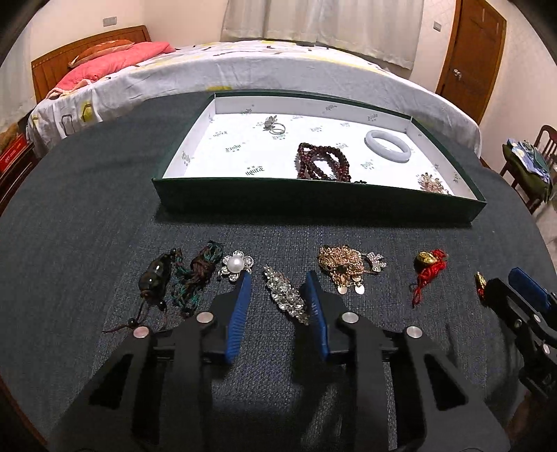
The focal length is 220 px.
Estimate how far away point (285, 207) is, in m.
0.155
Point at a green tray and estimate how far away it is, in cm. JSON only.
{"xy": [313, 202], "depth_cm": 15.1}
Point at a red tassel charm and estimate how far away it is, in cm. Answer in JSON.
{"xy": [428, 268], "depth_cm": 12.9}
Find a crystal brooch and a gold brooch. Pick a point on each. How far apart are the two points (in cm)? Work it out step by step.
Crystal brooch: at (285, 299), depth ≈ 12.0 cm
Gold brooch: at (431, 183), depth ≈ 19.7 cm
Difference across the image ≈ 19.3 cm
Depth difference = 19.7 - 12.0 = 7.7 cm
Straight-line distance = √(difference across the image² + depth difference²) = √(19.3² + 7.7²) = 20.8 cm
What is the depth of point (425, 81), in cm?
133.8
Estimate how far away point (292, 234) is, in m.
0.153
